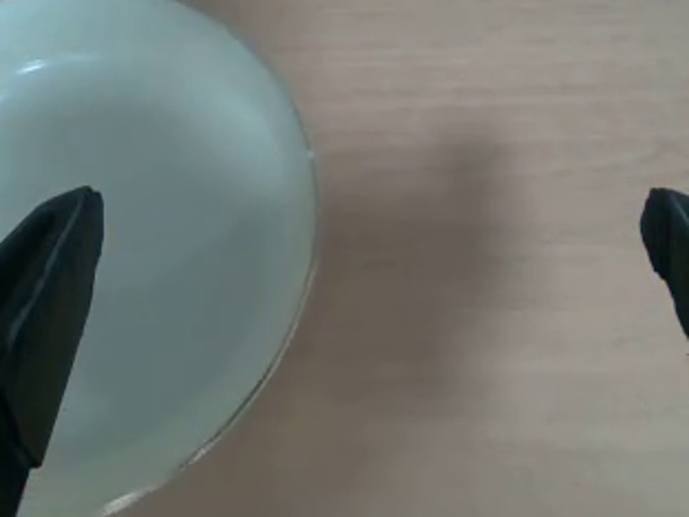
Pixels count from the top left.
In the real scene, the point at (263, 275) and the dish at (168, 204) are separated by 3.6 centimeters, point to point.
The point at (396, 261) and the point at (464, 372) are 3.4 centimeters apart.
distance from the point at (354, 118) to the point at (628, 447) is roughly 11.3 centimeters
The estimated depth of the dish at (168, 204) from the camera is 20.2 centimeters.
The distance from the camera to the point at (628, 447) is 17.4 centimeters.
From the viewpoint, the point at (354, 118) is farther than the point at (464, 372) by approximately 2.7 centimeters.
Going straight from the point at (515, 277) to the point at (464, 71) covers 6.6 centimeters.
